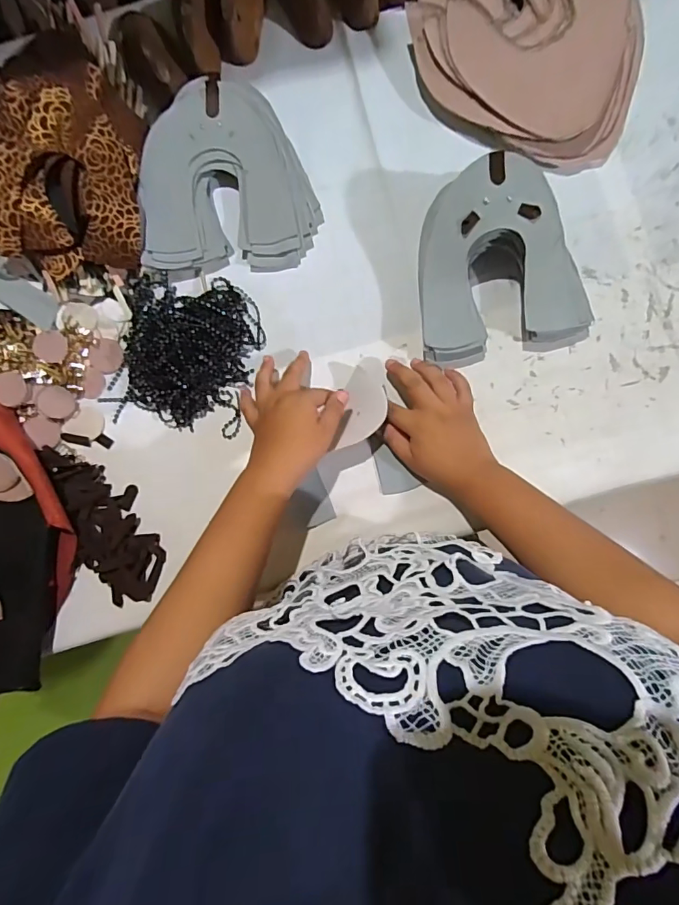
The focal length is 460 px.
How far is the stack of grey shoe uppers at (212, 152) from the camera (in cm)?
49.3
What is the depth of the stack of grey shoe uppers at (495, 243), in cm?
44.6
